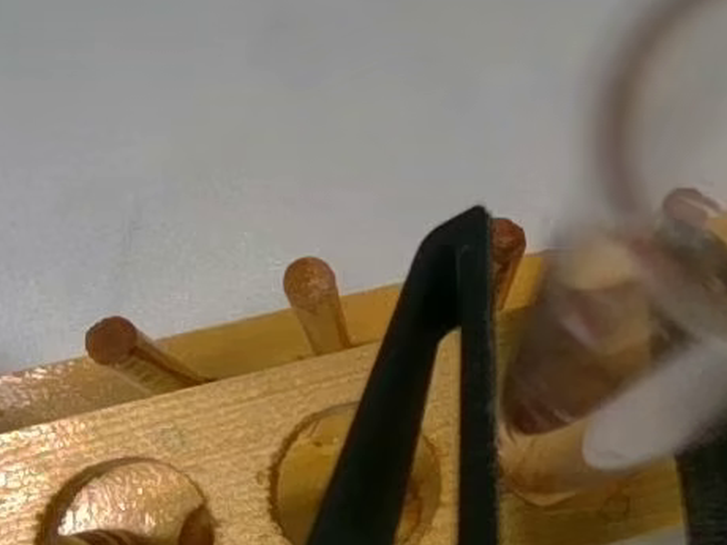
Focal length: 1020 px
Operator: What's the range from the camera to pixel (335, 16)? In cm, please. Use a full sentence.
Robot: Pixel (335, 16) lies at roughly 25.1 centimeters from the camera.
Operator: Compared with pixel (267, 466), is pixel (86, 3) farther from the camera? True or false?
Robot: True.
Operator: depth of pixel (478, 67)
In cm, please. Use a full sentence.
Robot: Looking through the camera, pixel (478, 67) is about 24.5 centimeters away.
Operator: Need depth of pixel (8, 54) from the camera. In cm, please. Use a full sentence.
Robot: The estimated depth of pixel (8, 54) from the camera is 25.4 centimeters.
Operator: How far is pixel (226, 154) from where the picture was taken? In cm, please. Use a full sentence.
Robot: From where the picture was taken, pixel (226, 154) is about 24.2 centimeters away.
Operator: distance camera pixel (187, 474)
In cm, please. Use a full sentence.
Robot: In camera coordinates, pixel (187, 474) has a depth of 13.5 centimeters.
